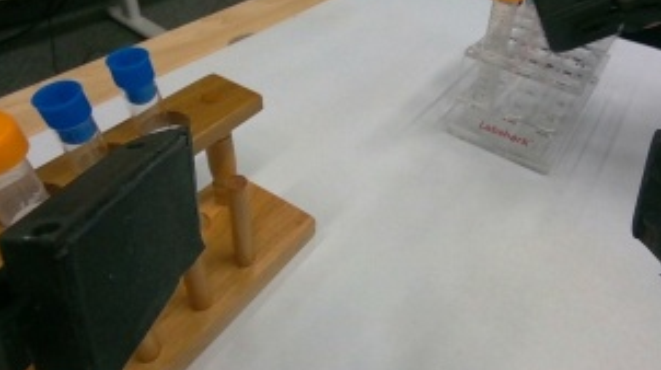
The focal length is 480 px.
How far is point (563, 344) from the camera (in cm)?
23.6
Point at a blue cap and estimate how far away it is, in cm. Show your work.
Position in the image: (128, 62)
Endpoints: (124, 48), (142, 102)
Span in the image = √((142 - 124)² + (102 - 48)²) = 57 px
Physical span ≈ 2.3 cm
Depth = focal length · physical span / span in the image = 480 · 2.3 / 57 = 19.4 cm
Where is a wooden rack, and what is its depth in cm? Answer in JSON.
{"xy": [250, 239], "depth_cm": 23.5}
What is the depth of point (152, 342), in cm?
20.0
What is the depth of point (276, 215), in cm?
27.1
